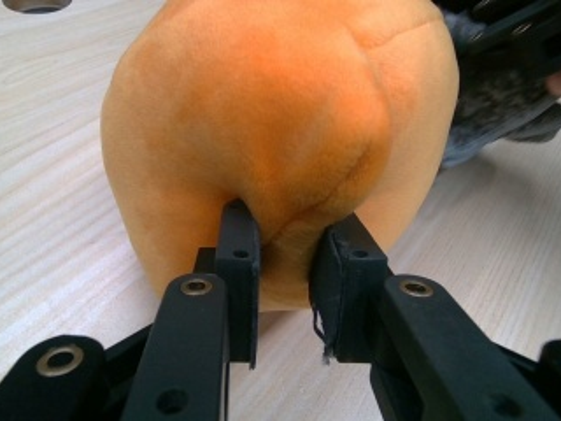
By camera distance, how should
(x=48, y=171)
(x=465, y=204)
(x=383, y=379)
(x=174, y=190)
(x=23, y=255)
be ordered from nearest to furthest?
(x=383, y=379)
(x=174, y=190)
(x=23, y=255)
(x=48, y=171)
(x=465, y=204)

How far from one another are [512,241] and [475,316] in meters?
0.058

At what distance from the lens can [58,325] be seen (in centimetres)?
13.9

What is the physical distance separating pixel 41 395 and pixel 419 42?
0.350 feet

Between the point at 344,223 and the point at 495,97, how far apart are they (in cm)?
13.7

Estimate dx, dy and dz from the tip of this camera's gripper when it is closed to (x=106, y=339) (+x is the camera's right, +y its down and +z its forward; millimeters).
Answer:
(-67, 42, 26)

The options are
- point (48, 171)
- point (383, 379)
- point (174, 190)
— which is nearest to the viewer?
point (383, 379)

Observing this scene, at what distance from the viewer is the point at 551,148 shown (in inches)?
10.65

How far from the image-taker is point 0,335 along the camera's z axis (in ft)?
0.435

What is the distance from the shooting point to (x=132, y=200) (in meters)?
0.101

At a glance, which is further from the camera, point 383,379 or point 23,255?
point 23,255

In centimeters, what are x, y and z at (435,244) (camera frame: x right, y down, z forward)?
(7.8, 1.7, 19.9)

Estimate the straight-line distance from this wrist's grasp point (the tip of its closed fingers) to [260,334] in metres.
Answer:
0.058

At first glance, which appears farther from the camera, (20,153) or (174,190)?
(20,153)

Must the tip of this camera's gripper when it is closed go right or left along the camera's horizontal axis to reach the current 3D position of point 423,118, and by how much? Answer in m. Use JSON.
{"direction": "right", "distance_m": 0.038}

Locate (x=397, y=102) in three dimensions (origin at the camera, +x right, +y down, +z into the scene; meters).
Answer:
(0.029, -0.027, 0.098)

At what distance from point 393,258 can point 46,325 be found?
154 millimetres

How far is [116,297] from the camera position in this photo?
15.0 cm

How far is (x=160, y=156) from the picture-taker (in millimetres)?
90

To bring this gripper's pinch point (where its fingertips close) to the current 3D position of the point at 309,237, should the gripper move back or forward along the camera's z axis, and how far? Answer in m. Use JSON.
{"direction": "back", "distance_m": 0.023}

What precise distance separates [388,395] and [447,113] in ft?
0.257

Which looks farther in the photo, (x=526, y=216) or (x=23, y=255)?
(x=526, y=216)

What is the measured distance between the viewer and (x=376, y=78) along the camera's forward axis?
8.1 cm

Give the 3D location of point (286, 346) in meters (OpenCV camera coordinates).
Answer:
(0.002, 0.054, 0.152)

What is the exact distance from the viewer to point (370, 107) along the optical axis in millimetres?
78

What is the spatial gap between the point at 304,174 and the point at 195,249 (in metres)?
0.041

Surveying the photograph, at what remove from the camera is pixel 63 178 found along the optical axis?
18.1cm
